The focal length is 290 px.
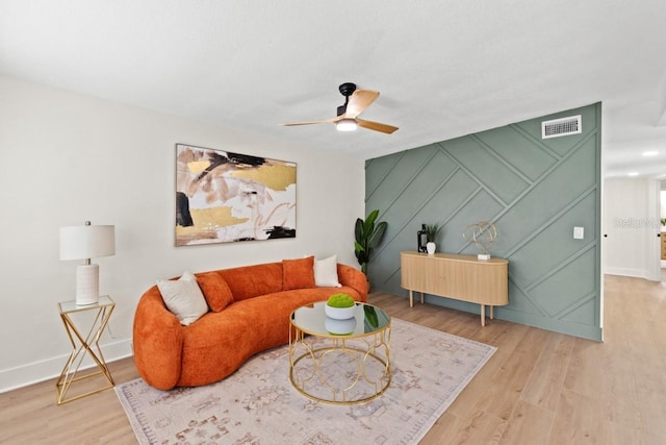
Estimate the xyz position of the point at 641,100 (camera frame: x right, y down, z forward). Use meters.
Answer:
(3.05, -1.21, 2.88)

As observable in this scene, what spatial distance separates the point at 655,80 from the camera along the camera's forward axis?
2484 millimetres

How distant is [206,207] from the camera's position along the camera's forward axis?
11.1 ft

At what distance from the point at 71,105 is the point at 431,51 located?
3.07 metres

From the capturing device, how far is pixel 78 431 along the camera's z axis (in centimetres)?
182

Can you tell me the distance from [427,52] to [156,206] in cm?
291

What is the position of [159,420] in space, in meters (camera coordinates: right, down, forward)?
(-1.13, 1.29, 1.91)

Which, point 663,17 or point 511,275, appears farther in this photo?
point 511,275

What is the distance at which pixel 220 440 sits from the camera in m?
1.74

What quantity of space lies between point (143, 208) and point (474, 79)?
3.35 metres

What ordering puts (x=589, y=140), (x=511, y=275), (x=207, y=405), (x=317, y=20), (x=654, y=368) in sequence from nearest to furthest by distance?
(x=317, y=20)
(x=207, y=405)
(x=654, y=368)
(x=589, y=140)
(x=511, y=275)

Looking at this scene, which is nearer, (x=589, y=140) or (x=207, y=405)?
(x=207, y=405)

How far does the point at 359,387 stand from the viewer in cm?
224

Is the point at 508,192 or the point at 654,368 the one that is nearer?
the point at 654,368

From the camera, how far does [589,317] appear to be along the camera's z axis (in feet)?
10.2

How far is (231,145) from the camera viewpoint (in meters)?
3.62

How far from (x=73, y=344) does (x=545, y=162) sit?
193 inches

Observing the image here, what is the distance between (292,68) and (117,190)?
2078 millimetres

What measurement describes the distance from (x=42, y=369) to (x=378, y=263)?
14.4ft

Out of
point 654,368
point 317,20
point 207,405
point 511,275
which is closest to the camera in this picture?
point 317,20

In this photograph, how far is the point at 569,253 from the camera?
128 inches

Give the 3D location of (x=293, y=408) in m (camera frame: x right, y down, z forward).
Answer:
(-0.27, 1.29, 2.02)

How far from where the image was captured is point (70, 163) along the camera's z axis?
2.59 meters
